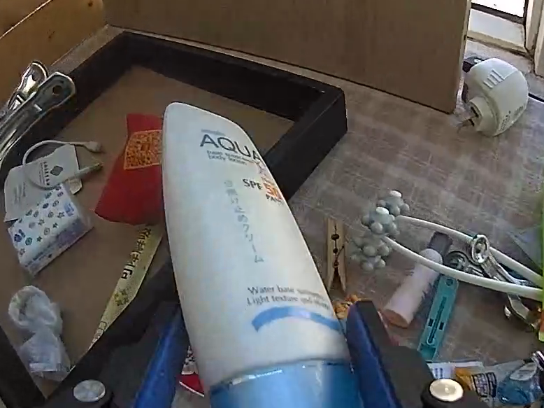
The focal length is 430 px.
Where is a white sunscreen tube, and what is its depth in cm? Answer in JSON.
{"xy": [238, 234], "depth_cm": 11.2}
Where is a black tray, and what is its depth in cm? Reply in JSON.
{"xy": [322, 112], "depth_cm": 33.1}
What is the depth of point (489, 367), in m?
0.226
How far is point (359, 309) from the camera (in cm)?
10.7
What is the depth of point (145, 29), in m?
0.582
